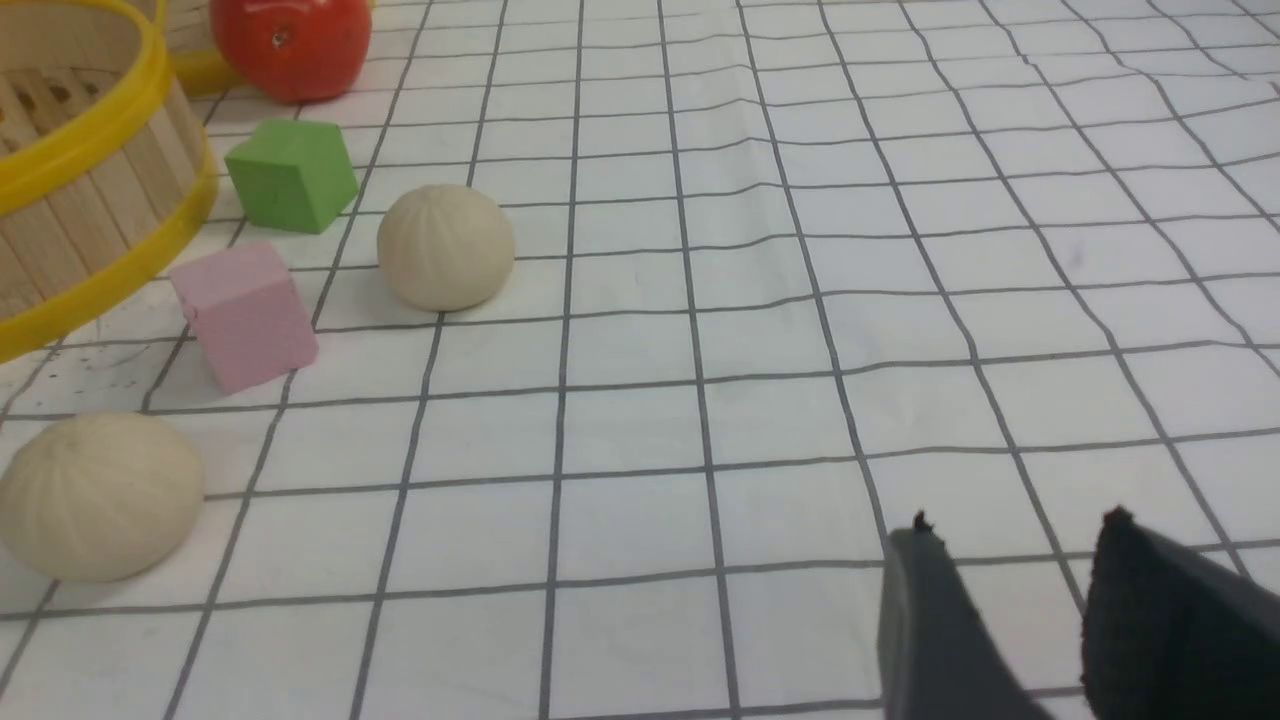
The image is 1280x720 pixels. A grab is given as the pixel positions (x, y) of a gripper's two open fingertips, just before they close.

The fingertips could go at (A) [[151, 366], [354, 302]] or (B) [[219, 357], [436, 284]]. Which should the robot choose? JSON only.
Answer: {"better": "A", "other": "finger_hits_object"}

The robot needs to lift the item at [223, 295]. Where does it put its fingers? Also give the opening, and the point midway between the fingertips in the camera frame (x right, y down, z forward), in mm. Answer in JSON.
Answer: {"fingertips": [[175, 368], [336, 308]], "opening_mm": 57, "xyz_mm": [-144, -14, 328]}

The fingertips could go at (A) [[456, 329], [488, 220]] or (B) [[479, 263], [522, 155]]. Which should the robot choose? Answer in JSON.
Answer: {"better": "A", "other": "finger_hits_object"}

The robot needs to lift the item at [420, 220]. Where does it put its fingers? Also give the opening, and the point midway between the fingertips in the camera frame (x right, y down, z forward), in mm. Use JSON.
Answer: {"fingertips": [[340, 289], [563, 268]], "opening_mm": 85, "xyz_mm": [-79, -37, 347]}

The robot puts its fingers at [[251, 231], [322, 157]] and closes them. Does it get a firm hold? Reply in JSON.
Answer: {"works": true}

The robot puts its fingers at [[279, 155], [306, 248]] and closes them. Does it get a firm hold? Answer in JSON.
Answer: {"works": true}

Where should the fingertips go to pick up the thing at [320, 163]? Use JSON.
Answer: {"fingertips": [[252, 238], [357, 151]]}

